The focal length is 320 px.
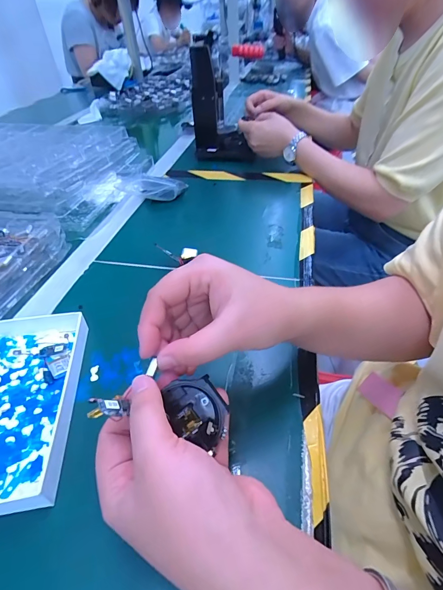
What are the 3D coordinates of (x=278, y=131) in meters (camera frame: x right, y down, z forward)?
(0.113, -0.322, 0.636)

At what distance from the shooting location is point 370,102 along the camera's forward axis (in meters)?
0.753

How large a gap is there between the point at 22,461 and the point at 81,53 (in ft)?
6.426

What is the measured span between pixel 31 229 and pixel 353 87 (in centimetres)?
158.9

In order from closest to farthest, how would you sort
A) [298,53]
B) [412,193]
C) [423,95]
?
[423,95]
[412,193]
[298,53]

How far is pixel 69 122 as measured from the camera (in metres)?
1.001

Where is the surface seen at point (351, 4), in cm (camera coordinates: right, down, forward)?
(22.3, -49.8, 55.3)

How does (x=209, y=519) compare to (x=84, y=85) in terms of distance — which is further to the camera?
(x=84, y=85)

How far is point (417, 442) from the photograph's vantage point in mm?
280

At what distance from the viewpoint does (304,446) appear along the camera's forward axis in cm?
25.5

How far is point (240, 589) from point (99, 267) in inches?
15.46

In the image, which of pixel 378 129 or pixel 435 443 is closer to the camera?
pixel 435 443

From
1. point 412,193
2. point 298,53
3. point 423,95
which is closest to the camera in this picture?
point 423,95

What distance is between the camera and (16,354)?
322mm

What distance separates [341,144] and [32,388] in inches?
37.30

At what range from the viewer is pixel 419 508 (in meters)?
0.233

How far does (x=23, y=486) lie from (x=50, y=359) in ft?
0.374

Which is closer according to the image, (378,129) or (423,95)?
(423,95)

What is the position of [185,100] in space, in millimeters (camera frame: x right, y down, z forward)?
(-122, -656, 1086)

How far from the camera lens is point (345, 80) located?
141.3 centimetres

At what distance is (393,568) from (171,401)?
0.230 metres

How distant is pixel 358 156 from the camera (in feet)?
2.503

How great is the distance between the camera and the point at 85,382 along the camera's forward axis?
11.98 inches
